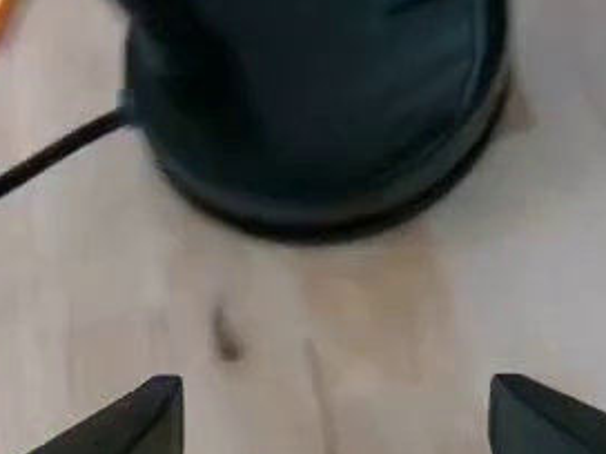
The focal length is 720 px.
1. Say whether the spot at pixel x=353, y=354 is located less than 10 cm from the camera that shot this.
no
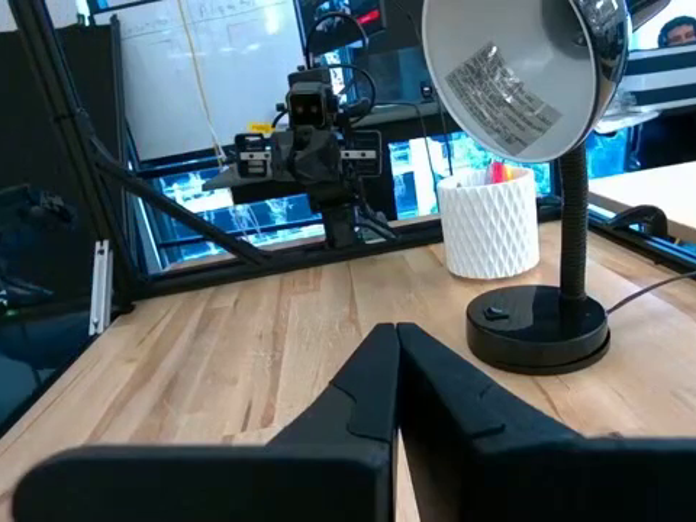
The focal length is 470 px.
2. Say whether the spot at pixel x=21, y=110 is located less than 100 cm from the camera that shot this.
no
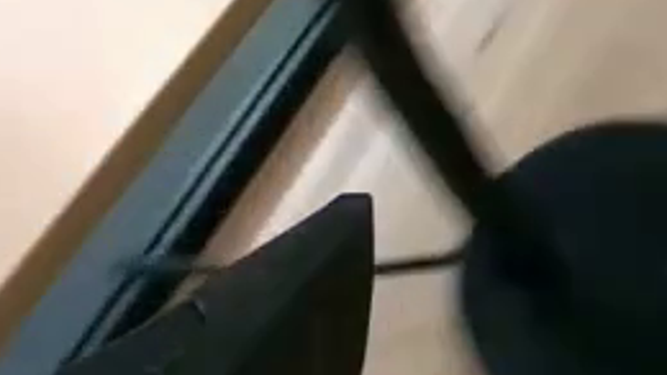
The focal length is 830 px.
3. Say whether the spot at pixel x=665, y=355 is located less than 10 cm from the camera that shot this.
no
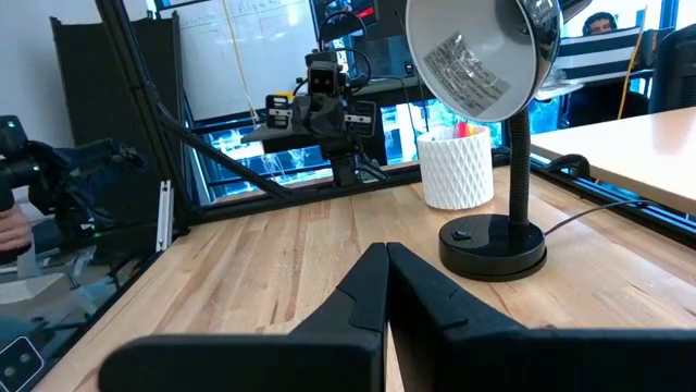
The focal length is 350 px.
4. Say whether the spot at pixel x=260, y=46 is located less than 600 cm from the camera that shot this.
yes
